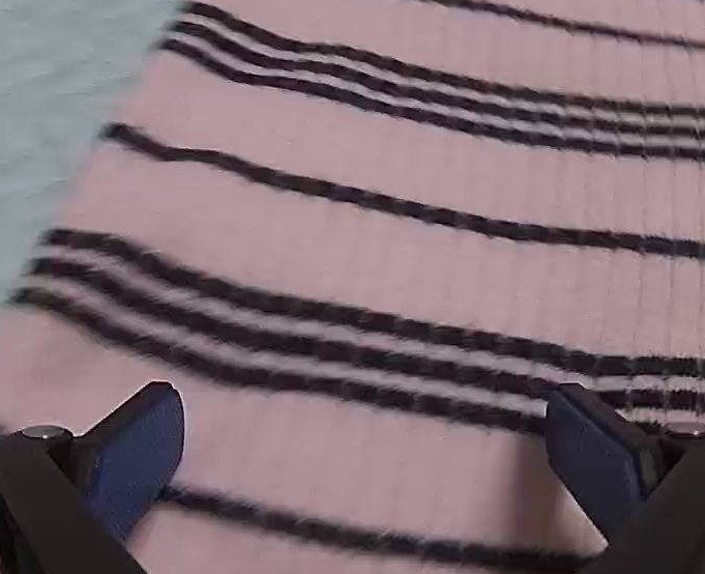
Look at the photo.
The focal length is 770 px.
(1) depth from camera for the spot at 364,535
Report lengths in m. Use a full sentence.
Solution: Measured from the camera, the spot at 364,535 is 0.148 m away.
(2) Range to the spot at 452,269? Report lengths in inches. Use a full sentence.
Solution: Along the camera's viewing axis, the spot at 452,269 is 7.2 in out.
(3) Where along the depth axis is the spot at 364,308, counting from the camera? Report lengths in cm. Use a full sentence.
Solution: The distance from the camera to the spot at 364,308 is 17.7 cm.
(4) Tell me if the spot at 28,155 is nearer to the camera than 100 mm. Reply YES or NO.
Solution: NO
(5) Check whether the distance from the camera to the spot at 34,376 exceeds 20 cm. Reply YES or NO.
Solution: NO
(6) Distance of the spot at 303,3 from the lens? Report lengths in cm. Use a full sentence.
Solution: Relative to the camera, the spot at 303,3 sits at a depth of 23.4 cm.
